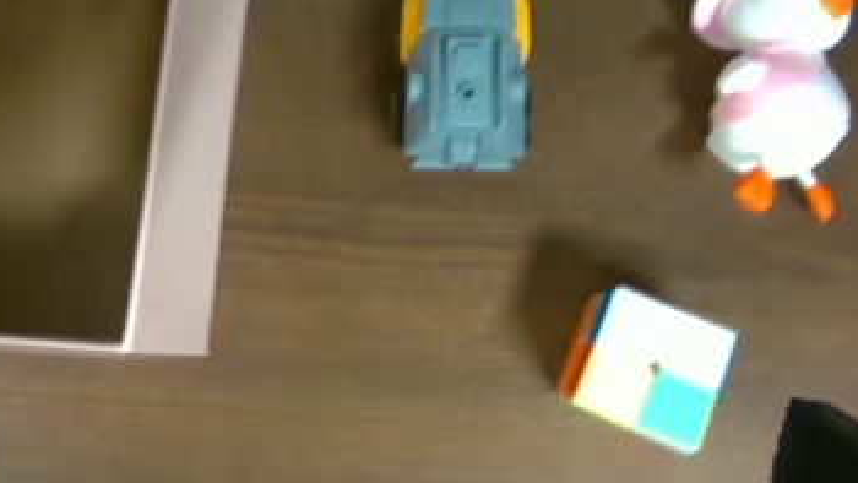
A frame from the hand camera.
Looking at the gripper, is the colourful cube at (650,368) off to its left or its right? Answer: Right, no doubt.
Give the along-axis distance from the fingertip plane to the colourful cube at (650,368). (in inches) Answer: Something like 7.0 inches.
